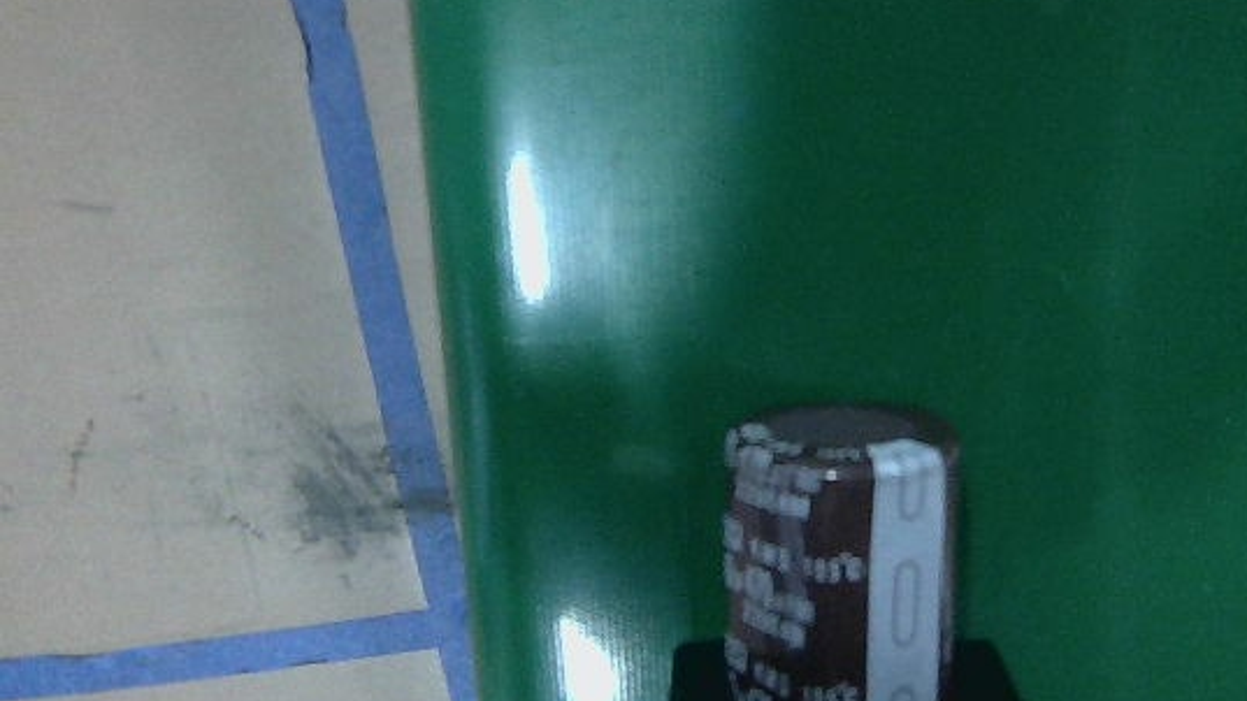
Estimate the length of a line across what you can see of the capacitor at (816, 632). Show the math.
True size ≈ 3.0 cm
Edge pixels: (725, 632), (953, 632)
Size in the image = 953 − 725 = 228 px
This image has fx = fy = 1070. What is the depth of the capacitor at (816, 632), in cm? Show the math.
Depth = focal length × true size / size in the image = 1070 × 3.0 / 228 = 14.1 cm
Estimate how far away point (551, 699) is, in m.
0.166
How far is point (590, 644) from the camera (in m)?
0.163
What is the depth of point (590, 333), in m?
0.151
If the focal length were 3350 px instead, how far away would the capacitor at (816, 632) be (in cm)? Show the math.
Depth = focal length × true size / size in the image = 3350 × 3.0 / 228 = 44.1 cm
